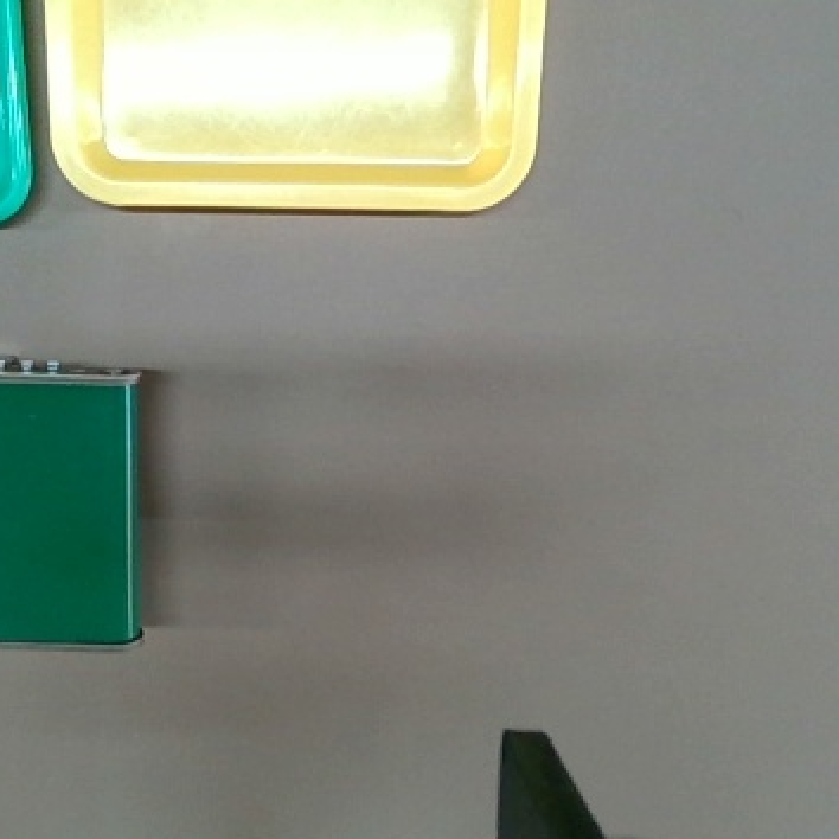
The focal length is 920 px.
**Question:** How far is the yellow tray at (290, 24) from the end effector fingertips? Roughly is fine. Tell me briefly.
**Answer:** Measured at the fingertips, my distance to the yellow tray at (290, 24) is 45 cm.

